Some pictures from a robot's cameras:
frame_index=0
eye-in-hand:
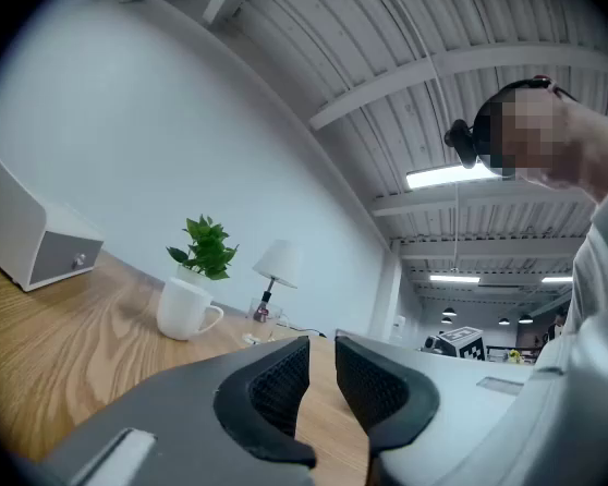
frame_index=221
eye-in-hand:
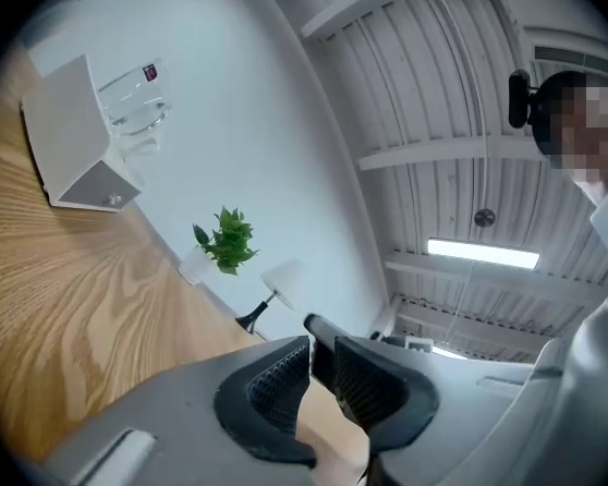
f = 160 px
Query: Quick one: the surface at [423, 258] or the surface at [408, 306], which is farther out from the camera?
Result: the surface at [408, 306]
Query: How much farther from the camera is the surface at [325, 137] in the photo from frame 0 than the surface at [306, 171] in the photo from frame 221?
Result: 288mm
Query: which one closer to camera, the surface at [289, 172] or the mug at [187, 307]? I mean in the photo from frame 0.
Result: the mug at [187, 307]
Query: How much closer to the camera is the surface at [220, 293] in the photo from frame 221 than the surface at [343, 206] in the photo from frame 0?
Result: 992mm
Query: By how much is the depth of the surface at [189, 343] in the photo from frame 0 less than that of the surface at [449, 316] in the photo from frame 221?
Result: 2141mm
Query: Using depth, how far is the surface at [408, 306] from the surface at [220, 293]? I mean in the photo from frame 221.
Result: about 3457mm
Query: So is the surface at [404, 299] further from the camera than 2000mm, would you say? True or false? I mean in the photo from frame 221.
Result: true
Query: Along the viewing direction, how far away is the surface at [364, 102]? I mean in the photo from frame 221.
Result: about 1514mm
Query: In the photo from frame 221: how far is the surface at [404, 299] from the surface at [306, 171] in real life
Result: about 3195mm
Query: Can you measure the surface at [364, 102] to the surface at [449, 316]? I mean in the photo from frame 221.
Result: about 3843mm
